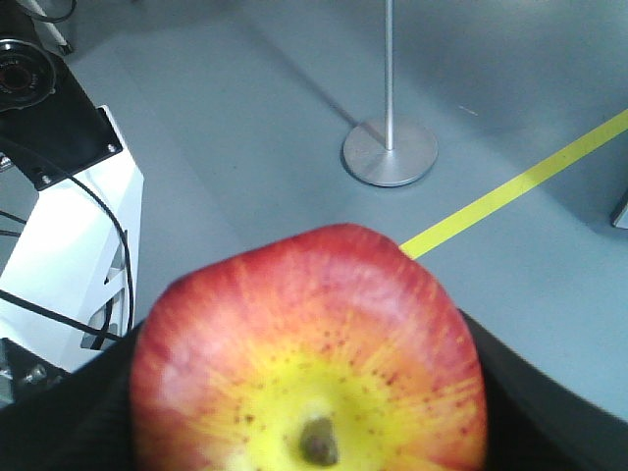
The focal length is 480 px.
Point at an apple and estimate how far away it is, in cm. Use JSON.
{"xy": [309, 325], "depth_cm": 8.7}
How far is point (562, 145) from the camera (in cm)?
141.8
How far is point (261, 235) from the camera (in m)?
1.355
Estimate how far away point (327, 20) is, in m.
1.953
